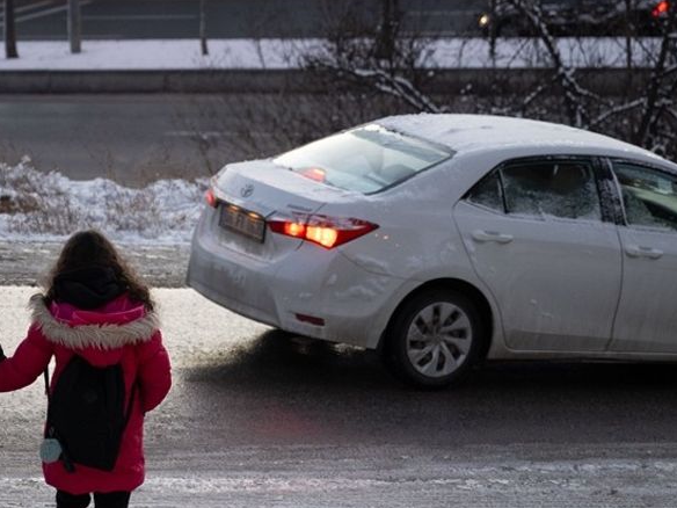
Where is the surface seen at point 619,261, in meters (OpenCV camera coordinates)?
(1.62, 0.04, 18.37)

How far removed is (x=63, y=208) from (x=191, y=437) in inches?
467

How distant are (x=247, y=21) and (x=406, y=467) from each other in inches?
1730

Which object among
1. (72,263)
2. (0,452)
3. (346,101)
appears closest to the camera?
(72,263)

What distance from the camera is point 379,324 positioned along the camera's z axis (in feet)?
57.9

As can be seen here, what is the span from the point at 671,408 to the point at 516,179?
160 centimetres

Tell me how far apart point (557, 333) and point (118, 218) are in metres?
9.62

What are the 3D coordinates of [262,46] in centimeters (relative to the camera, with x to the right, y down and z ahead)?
(-127, -346, 5308)

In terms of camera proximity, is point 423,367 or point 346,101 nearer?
point 423,367

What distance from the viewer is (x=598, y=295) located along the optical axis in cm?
1831

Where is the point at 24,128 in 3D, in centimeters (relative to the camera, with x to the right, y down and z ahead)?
(-411, -165, 4151)

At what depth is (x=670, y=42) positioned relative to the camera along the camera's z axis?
30.2 m

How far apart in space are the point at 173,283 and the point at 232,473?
27.6 ft

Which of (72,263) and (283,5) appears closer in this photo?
(72,263)

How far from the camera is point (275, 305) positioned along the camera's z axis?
57.9 ft

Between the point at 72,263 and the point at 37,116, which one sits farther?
the point at 37,116

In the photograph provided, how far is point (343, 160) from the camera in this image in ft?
63.0

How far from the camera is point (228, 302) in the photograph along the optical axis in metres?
18.3

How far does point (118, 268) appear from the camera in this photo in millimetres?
10650

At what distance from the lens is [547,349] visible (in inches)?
722

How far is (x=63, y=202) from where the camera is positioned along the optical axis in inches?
1101

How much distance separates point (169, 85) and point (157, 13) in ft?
61.3

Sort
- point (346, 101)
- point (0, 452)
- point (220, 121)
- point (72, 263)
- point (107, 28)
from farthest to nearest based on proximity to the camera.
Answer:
1. point (107, 28)
2. point (220, 121)
3. point (346, 101)
4. point (0, 452)
5. point (72, 263)
